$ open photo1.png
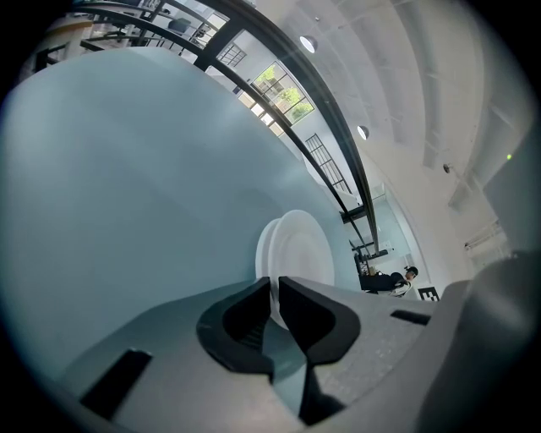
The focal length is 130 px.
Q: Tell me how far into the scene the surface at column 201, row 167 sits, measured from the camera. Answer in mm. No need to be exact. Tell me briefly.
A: I'd say 123 millimeters.
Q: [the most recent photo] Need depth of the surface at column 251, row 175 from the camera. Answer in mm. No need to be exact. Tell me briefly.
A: Close to 194 millimeters.
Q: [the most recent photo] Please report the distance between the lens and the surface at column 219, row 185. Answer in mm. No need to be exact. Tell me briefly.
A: The depth is 135 millimeters.
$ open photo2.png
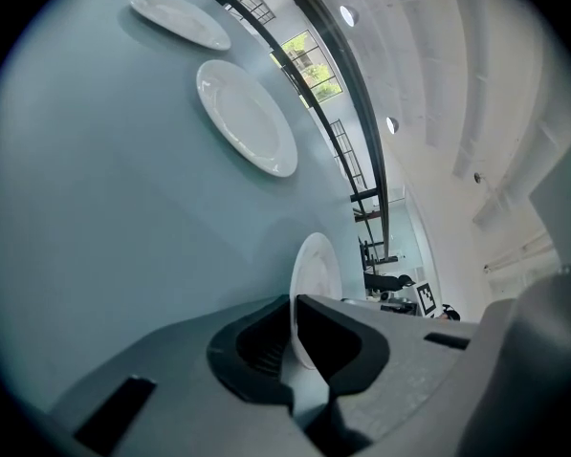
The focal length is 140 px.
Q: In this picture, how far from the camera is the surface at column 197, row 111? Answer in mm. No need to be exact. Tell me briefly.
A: 82 millimeters or so.
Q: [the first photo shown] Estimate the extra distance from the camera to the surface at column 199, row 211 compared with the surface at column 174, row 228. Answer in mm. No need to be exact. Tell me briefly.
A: About 22 millimeters further away.
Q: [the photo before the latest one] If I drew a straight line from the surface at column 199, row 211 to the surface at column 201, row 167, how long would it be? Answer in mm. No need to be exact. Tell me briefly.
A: 52 millimeters or so.
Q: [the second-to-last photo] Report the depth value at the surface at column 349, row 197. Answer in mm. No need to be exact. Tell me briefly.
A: 3075 millimeters.
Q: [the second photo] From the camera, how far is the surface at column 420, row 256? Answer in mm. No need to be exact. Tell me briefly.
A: About 3954 millimeters.
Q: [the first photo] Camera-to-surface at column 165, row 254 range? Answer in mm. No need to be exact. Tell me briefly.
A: I'd estimate 73 millimeters.
